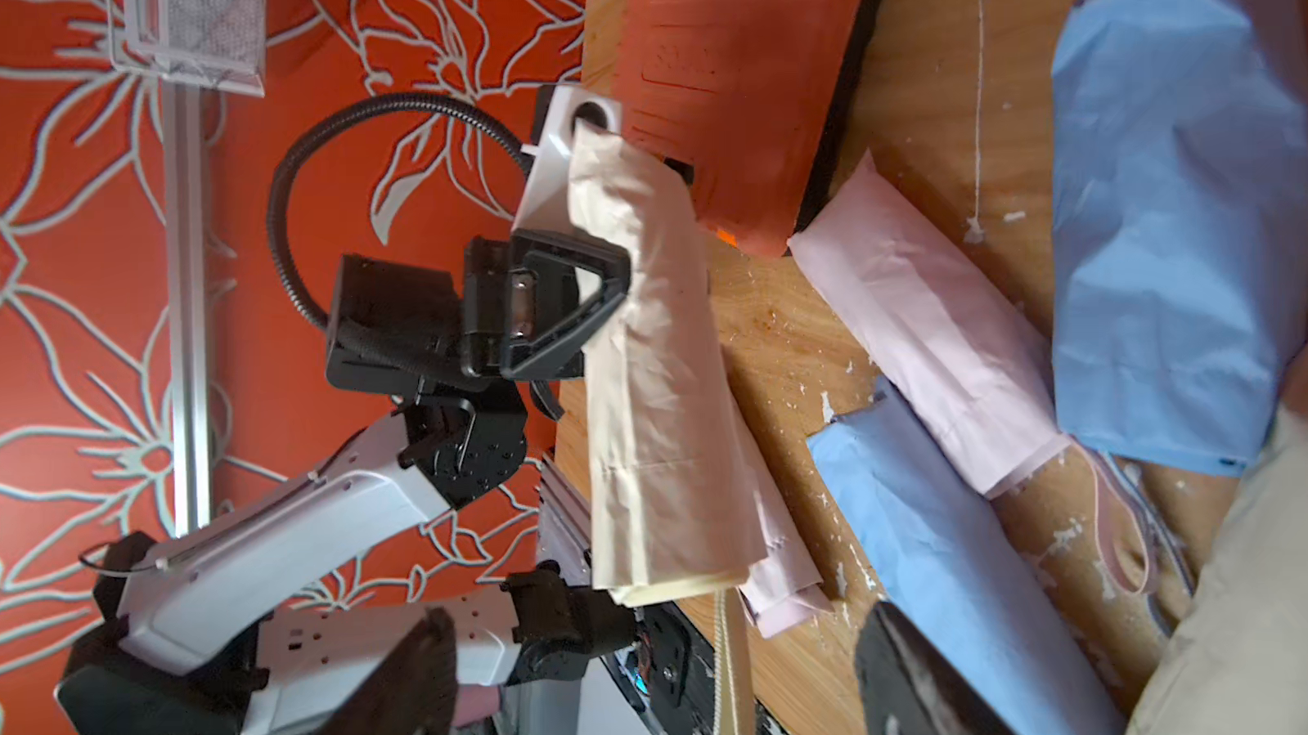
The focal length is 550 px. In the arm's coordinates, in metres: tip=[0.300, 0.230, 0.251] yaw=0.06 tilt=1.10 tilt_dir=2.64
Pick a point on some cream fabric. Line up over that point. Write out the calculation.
Cream fabric: pixel (676, 529)
Going straight down, the gripper lands at: (1190, 471)
Gap right in the image ≈ -0.076 m
Gap up in the image ≈ -0.012 m
Image right, in the arm's axes = (cos(yaw), sin(yaw)) = (cos(0.06), sin(0.06)) = (0.998, 0.060)
Image up, in the arm's axes = (-sin(yaw), cos(yaw)) = (-0.060, 0.998)
Move = gap right * image right + gap up * image up = -0.076 * (0.998, 0.060) + (-0.012) * (-0.060, 0.998) = (-0.075, -0.017) m
New position = tip + move = (0.300, 0.230) + (-0.075, -0.017) = (0.225, 0.213) m
Distance to move = sqrt((-0.075)^2 + (-0.017)^2) = 0.077 m
Lined up to begin with (within 0.02 m)? 0.077 >= 0.02, so no
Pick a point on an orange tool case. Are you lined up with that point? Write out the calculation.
Orange tool case: pixel (753, 4)
Going straight down, the gripper lands at: (1190, 471)
Gap right in the image ≈ -0.197 m
Gap up in the image ≈ 0.254 m
Image right, in the arm's axes = (cos(yaw), sin(yaw)) = (cos(0.06), sin(0.06)) = (0.998, 0.060)
Image up, in the arm's axes = (-sin(yaw), cos(yaw)) = (-0.060, 0.998)
Move = gap right * image right + gap up * image up = -0.197 * (0.998, 0.060) + 0.254 * (-0.060, 0.998) = (-0.212, 0.242) m
New position = tip + move = (0.300, 0.230) + (-0.212, 0.242) = (0.088, 0.472) m
Distance to move = sqrt((-0.212)^2 + 0.242^2) = 0.322 m
Lined up (within 0.02 m)? 0.322 >= 0.02, so no
